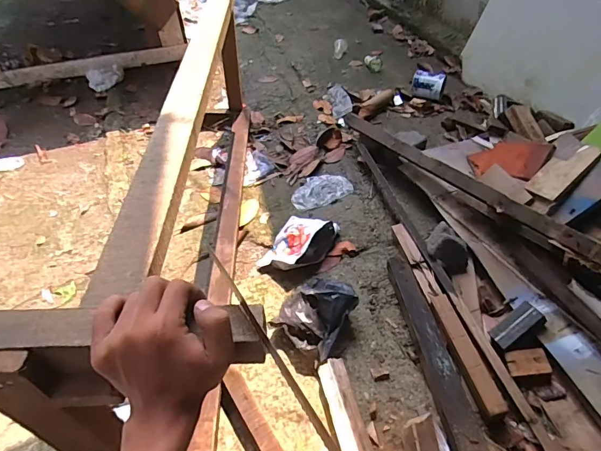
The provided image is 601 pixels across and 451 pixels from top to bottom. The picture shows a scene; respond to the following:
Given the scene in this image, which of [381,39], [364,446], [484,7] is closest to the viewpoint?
[364,446]

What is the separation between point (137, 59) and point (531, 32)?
68.60 inches

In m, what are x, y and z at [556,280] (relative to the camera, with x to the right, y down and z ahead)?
(0.581, 0.124, 0.900)

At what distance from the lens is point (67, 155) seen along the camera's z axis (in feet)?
5.305

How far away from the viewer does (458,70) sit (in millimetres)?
1834

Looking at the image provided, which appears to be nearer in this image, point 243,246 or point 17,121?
point 243,246

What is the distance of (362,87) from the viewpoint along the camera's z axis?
6.022 ft

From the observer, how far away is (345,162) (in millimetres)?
1465

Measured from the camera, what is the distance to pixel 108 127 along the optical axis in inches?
67.90

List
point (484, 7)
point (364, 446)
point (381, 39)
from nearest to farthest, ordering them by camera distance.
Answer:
1. point (364, 446)
2. point (484, 7)
3. point (381, 39)

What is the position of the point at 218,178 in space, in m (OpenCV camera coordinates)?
(-0.293, -0.168, 1.472)

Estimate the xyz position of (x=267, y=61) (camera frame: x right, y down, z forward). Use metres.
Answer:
(-0.167, -0.837, 2.092)

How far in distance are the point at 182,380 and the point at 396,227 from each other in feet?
3.111

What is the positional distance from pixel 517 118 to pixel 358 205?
2.008ft

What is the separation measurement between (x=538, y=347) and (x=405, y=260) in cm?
37.1

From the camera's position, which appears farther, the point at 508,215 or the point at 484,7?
the point at 484,7

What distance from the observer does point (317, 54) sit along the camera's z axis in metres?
2.078

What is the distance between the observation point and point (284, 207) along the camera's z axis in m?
1.339

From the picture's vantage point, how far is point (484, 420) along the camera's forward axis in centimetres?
84.3

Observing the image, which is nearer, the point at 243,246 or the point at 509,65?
the point at 243,246

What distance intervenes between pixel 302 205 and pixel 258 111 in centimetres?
63.2

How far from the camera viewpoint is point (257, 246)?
1.251 m

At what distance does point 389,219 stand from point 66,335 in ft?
3.396
